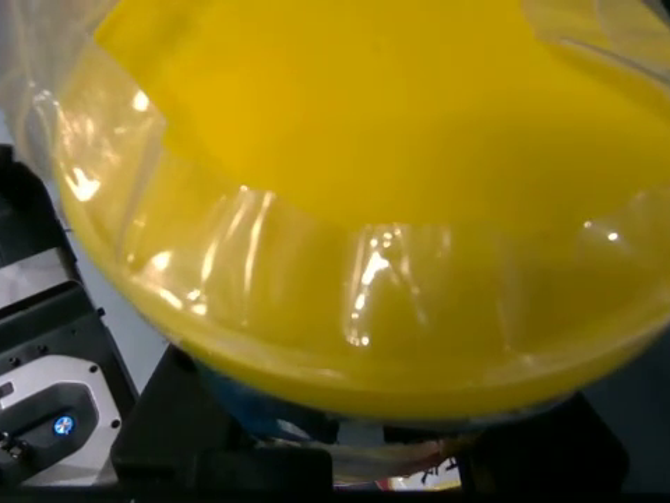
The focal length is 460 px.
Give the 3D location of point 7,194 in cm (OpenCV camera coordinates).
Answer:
(-39.0, -6.7, 51.8)

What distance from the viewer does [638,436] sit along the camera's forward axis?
9.61 inches

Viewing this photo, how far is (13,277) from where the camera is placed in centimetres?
44.8

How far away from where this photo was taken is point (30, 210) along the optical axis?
0.51 m

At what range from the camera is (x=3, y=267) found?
454 millimetres

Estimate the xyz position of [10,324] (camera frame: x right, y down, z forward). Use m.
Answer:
(-0.317, 0.072, 0.426)

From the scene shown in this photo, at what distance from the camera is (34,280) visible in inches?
17.77

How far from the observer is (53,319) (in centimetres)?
44.7

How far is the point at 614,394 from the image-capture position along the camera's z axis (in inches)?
10.11

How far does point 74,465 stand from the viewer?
381 millimetres

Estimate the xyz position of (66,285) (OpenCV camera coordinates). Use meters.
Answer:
(-0.281, 0.036, 0.459)

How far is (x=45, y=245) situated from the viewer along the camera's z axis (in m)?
0.48
